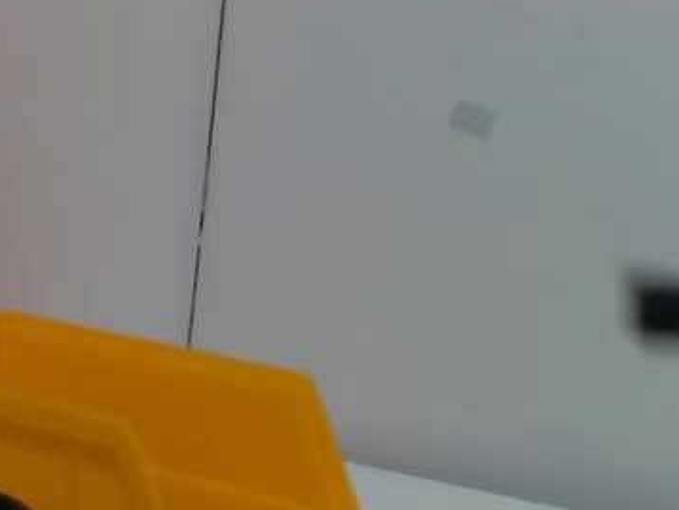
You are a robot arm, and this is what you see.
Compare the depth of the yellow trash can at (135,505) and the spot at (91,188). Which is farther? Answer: The spot at (91,188)
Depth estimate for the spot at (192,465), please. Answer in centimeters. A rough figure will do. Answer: 55 cm
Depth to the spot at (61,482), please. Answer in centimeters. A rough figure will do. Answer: 43 cm
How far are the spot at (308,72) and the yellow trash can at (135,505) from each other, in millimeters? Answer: 482 mm
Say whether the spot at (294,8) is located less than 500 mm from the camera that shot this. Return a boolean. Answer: False
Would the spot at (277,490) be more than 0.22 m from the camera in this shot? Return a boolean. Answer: True
